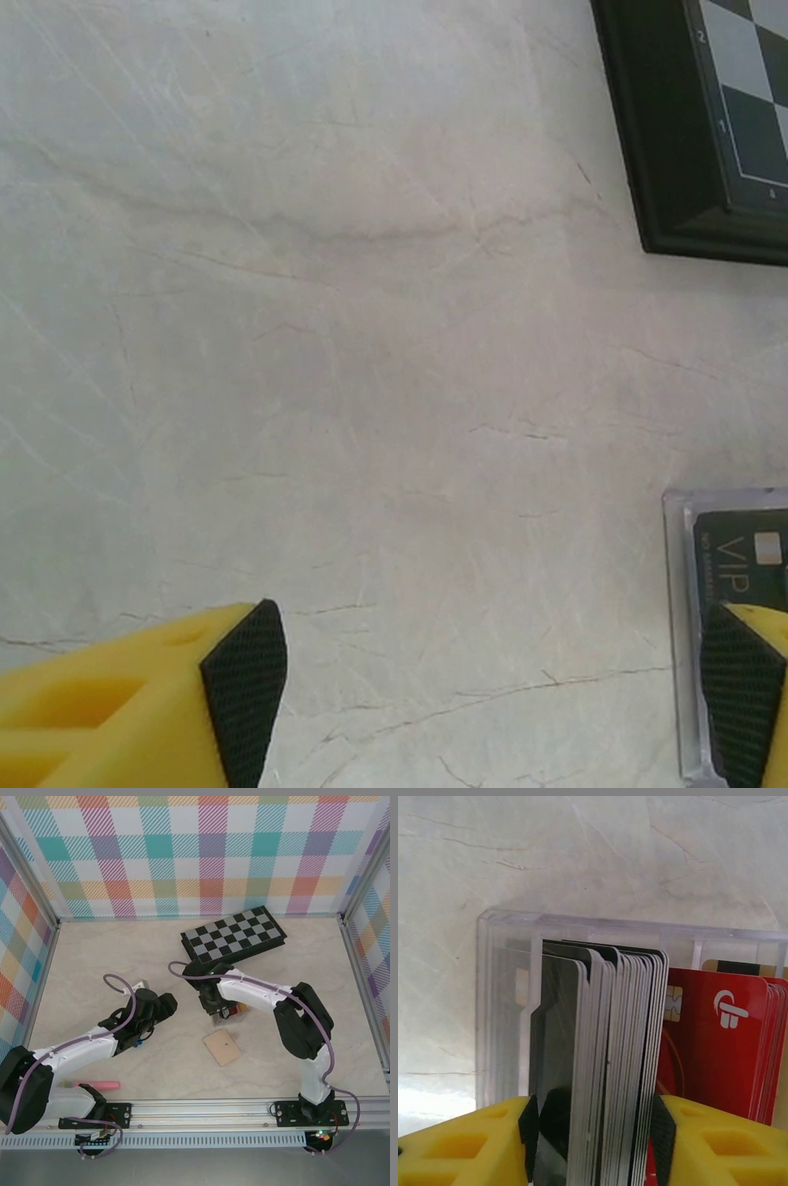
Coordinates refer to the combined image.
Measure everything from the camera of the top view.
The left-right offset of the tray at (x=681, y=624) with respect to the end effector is 7 cm to the right.
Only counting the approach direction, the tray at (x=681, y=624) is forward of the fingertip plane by 11 cm.
